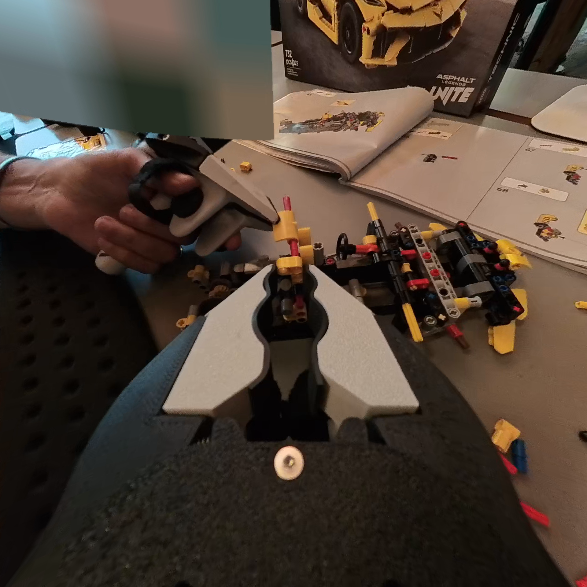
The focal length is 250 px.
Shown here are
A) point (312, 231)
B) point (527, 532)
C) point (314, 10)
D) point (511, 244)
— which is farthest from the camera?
point (314, 10)

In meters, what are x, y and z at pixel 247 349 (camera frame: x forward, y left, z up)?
(0.081, 0.015, -0.018)

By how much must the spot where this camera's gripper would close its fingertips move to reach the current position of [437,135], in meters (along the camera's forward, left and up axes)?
(0.163, -0.184, 0.187)

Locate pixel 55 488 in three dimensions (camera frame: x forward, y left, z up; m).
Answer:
(0.131, 0.127, -0.104)

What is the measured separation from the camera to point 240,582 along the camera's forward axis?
0.120ft

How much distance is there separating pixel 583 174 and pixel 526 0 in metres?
0.201

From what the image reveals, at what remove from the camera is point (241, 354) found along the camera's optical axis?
3.10 inches

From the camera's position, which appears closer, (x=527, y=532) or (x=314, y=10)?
(x=527, y=532)

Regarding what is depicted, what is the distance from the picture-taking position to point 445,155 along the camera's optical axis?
290 mm

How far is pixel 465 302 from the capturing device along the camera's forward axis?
15.7 centimetres

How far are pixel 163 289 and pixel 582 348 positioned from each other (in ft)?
1.045

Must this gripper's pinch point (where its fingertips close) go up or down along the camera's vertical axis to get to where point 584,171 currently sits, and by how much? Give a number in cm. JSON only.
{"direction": "up", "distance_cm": 10.9}

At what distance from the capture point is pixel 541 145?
0.283 m

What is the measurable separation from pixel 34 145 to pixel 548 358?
31.35 inches

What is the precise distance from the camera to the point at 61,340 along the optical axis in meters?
0.185

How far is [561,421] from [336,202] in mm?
242

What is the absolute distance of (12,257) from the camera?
0.247 meters

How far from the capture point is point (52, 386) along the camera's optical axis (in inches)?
6.46

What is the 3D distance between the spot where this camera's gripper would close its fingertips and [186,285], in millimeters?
126

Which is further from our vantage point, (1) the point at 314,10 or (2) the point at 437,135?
(1) the point at 314,10

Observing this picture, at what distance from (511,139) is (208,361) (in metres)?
0.416

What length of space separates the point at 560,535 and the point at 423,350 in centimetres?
9.8

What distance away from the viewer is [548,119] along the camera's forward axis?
310mm

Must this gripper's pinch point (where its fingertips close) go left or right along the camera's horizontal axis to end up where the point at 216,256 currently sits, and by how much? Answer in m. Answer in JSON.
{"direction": "left", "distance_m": 0.076}

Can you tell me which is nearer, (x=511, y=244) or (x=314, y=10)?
(x=511, y=244)

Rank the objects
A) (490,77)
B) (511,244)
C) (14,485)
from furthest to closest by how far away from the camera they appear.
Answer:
(490,77)
(511,244)
(14,485)

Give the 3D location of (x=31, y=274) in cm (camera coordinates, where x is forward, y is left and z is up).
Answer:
(23.1, 24.6, 1.8)
